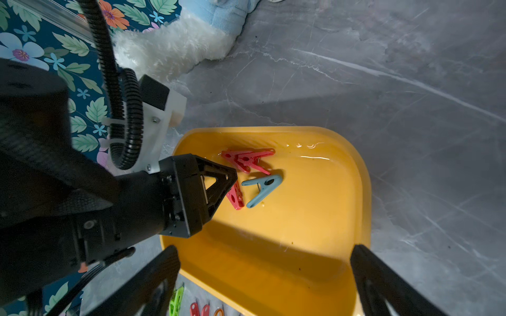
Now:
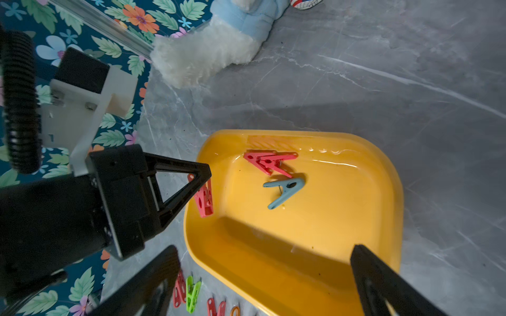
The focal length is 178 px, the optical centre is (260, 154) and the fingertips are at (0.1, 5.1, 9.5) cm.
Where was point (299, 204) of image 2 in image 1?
[277, 201]
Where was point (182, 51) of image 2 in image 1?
[148, 47]
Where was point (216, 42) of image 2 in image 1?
[185, 37]
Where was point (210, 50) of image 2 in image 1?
[180, 46]
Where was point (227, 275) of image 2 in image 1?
[206, 279]
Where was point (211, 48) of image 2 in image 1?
[180, 44]
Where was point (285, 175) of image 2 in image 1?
[263, 172]
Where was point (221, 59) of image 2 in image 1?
[193, 55]
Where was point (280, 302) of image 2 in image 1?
[259, 302]
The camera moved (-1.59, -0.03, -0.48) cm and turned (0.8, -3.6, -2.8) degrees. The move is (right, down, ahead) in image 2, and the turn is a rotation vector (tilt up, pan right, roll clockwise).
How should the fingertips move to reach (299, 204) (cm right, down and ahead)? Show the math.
Same point in image 1: (277, 201)
Lens distortion: small, but non-square pixels can throw off triangulation
Depth by eye ≈ 22.7 cm
Right of the camera ≈ 5.0 cm
Down from the camera ≈ 6.1 cm
Offset = (right, down, depth) - fingertips = (5.0, 6.1, 22.7) - (0.1, 5.1, 9.5) = (4.9, 1.0, 13.2) cm
Would the fingertips close on that exact spot? no
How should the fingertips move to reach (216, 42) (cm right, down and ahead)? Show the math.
Same point in image 1: (185, 37)
Lens distortion: small
With the camera's turn undone = (185, 37) rotated by (-0.8, 3.6, 2.8) degrees = (204, 40)
Parallax in x = 204 - 216 = -12 px
Pixels from centre = 204 - 260 = -56 px
Depth = (focal length · move right - pixels from centre · move ahead) / parallax = (178 · (-1.59) - (-56) · (-0.48)) / (-12) = (-283.02 - 26.88) / (-12) = -309.9 / (-12) = 25.8 cm
Right of the camera ≈ -6.5 cm
Down from the camera ≈ -15.2 cm
Offset = (right, down, depth) - fingertips = (-6.5, -15.2, 25.8) - (0.1, 5.1, 9.5) = (-6.6, -20.3, 16.3) cm
Would the fingertips close on that exact spot? no
